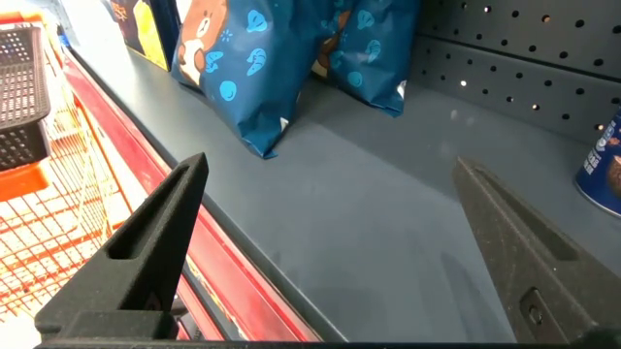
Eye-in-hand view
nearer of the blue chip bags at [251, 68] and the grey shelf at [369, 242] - the grey shelf
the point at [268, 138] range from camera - 27.7 cm
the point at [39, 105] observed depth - 45.7 cm
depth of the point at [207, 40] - 27.1 cm
